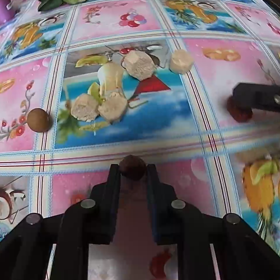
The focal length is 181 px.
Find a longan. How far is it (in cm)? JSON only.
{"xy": [39, 120], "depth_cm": 14.1}
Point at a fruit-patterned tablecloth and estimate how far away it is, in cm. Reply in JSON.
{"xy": [221, 72], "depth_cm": 17.4}
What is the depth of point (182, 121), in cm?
15.0
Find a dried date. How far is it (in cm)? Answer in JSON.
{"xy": [132, 167], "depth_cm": 11.8}
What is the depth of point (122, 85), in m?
0.173
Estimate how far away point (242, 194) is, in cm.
11.5
